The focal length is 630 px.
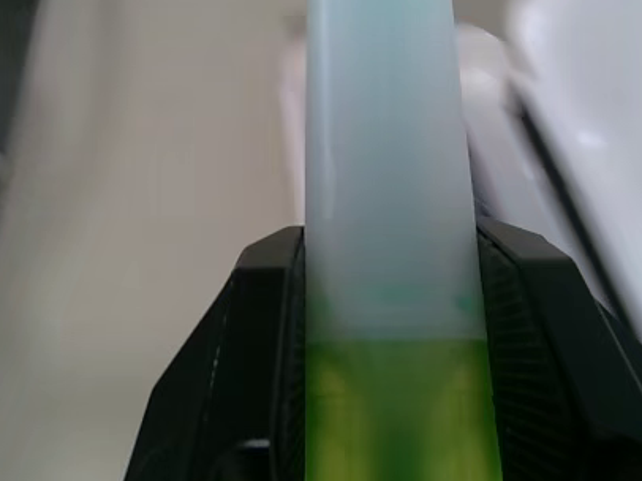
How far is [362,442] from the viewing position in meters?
0.08

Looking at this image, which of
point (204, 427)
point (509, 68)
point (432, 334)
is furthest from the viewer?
point (509, 68)

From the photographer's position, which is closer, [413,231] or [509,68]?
[413,231]

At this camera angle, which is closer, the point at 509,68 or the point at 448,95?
the point at 448,95

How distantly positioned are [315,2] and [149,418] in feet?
0.25

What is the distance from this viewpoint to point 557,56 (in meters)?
0.23

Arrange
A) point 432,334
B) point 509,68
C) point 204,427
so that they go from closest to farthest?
point 204,427
point 432,334
point 509,68

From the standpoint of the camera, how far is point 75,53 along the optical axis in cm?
27.1

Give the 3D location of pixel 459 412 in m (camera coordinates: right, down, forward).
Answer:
(0.017, 0.021, 0.080)

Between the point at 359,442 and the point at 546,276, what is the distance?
0.102ft

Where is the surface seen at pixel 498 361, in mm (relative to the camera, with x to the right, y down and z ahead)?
(22, 15, 78)

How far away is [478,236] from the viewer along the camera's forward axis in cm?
8.9

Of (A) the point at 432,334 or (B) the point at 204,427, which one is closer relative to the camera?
(B) the point at 204,427

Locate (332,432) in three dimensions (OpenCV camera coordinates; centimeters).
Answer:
(0.2, 2.4, 8.1)

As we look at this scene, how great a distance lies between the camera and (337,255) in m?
0.09

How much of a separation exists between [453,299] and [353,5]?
0.05m

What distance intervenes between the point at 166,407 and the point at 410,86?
6.1 centimetres

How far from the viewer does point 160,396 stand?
0.214 ft

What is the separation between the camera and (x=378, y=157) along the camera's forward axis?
0.306ft

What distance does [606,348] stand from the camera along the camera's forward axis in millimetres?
64

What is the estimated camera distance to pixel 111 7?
0.29m

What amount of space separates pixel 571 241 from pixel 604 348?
149 mm
